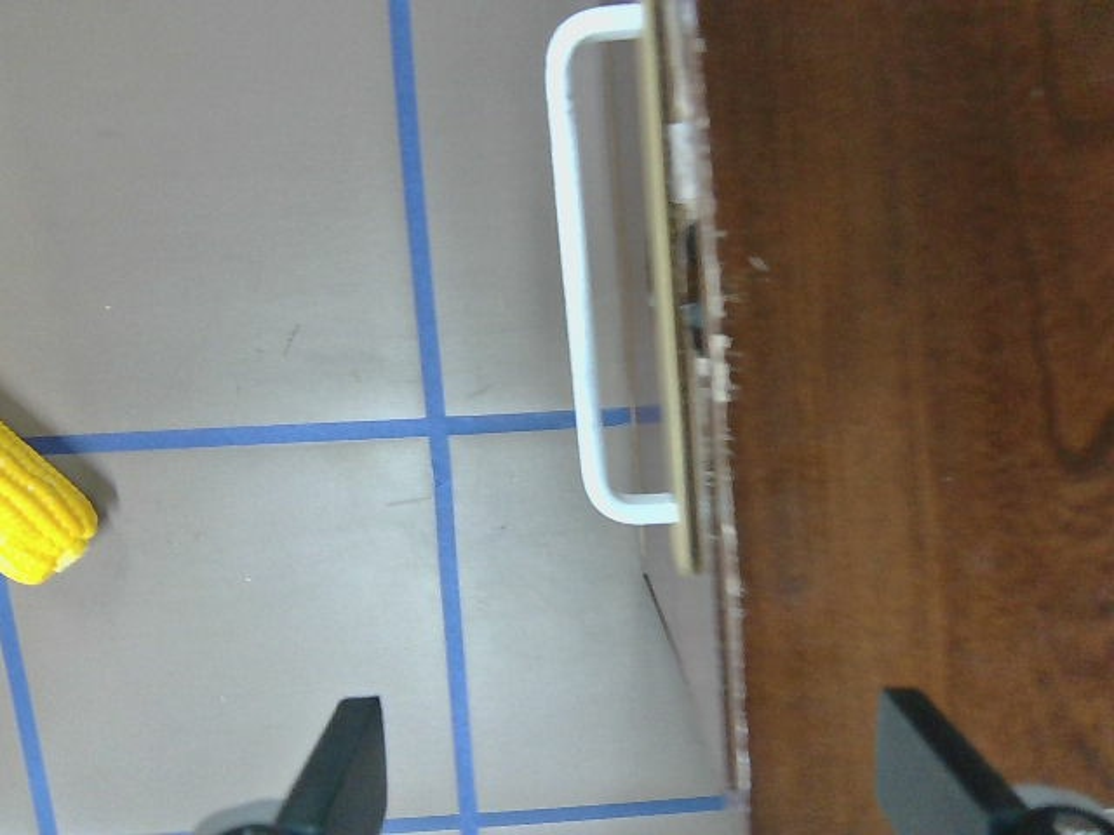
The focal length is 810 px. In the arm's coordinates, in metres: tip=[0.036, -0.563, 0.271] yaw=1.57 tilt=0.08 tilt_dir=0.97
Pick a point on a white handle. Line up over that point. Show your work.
White handle: at (658, 503)
Spot straight below the gripper: (555, 447)
Gap right in the picture ≈ 0.027 m
Gap up in the picture ≈ 0.011 m (measured in the arm's xy plane; from this camera angle, the point appears below the landing spot)
Picture right, in the arm's axes = (cos(yaw), sin(yaw)) = (cos(1.57), sin(1.57)) = (0.001, 1.000)
Picture up, in the arm's axes = (-sin(yaw), cos(yaw)) = (-1.000, 0.001)
Move = gap right × picture right + gap up × picture up = 0.027 × (0.001, 1.000) + 0.011 × (-1.000, 0.001) = (-0.011, 0.027) m
New position = tip + move = (0.036, -0.563) + (-0.011, 0.027) = (0.025, -0.536) m
Distance to move = √((-0.011)² + 0.027²) = 0.029 m
Lined up already (within 0.02 m)? 0.029 ≥ 0.02, so no
